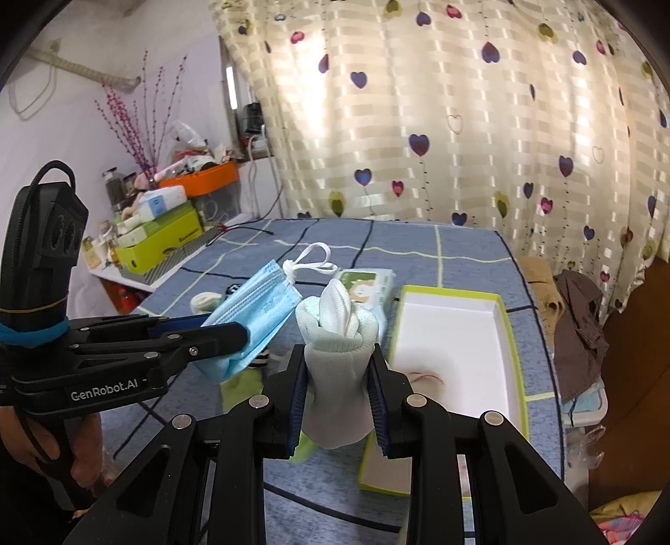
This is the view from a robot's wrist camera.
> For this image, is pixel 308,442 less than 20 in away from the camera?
yes
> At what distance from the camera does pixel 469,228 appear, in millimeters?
577 mm.
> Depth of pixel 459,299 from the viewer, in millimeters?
Roughly 355 mm.
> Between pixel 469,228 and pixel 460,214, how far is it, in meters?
Just about 0.079 m.
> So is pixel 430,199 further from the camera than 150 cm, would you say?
no
